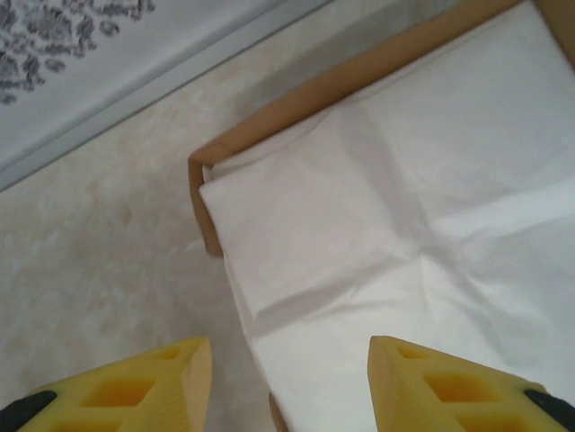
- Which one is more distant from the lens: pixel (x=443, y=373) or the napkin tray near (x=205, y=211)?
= napkin tray near (x=205, y=211)
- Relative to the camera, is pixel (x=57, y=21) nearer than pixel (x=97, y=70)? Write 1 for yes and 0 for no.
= 1
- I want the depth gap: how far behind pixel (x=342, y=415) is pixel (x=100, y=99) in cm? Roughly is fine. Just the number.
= 17
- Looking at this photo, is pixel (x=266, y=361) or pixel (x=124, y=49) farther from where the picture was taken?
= pixel (x=124, y=49)
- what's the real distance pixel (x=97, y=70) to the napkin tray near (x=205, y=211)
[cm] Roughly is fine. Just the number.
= 20
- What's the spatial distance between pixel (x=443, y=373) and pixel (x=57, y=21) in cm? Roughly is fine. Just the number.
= 33
